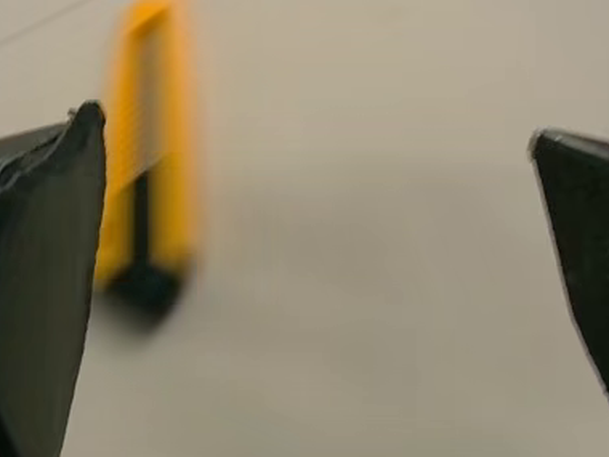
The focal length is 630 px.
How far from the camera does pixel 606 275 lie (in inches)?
3.20

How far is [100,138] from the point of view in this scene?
9.3 centimetres

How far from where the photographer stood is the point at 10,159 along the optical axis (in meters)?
0.071

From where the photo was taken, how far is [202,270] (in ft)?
0.677

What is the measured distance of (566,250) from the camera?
3.66 inches

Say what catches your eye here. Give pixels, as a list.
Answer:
- yellow plastic utility knife [146, 145]
